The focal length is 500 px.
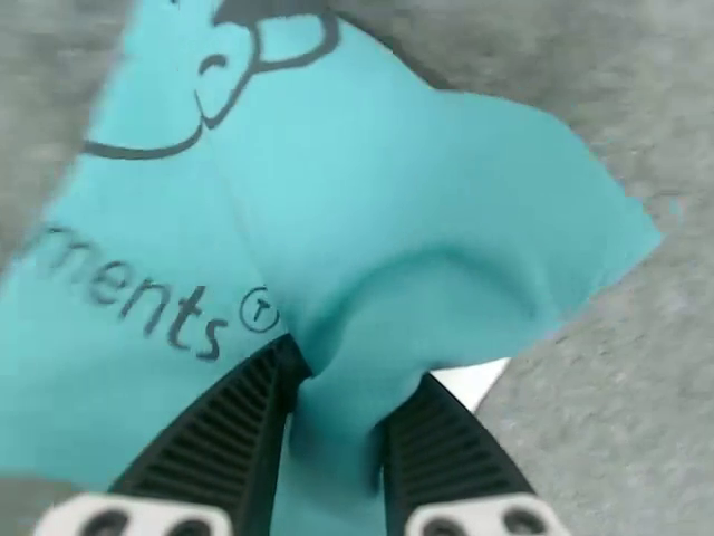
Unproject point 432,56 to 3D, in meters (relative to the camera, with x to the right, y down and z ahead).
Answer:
(0.026, -0.087, 0.208)

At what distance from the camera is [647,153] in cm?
24.6

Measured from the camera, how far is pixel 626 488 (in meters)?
0.293

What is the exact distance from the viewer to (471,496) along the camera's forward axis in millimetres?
81

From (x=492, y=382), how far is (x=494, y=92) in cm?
13.7

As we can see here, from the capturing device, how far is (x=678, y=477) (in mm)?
303

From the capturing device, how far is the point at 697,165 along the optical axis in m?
0.254

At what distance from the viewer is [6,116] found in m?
0.173

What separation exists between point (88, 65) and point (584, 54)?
7.93 inches

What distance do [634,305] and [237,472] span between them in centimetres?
24.3

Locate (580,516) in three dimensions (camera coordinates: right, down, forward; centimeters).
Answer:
(12.1, 14.1, 28.8)

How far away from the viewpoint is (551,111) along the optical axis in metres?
0.227

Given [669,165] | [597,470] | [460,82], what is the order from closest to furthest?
[460,82] → [669,165] → [597,470]

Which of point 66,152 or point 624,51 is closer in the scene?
point 66,152

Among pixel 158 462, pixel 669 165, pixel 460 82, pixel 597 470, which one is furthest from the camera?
pixel 597 470

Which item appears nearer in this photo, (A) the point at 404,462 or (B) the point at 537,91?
(A) the point at 404,462

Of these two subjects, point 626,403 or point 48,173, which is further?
point 626,403

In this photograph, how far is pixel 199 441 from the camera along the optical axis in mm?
90

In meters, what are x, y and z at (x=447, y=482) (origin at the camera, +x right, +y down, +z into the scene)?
(0.013, 0.036, 0.085)

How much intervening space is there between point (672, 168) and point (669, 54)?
0.054 metres

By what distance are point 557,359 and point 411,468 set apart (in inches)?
7.63

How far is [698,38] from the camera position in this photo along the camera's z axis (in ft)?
0.785

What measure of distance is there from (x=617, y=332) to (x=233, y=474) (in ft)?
0.781
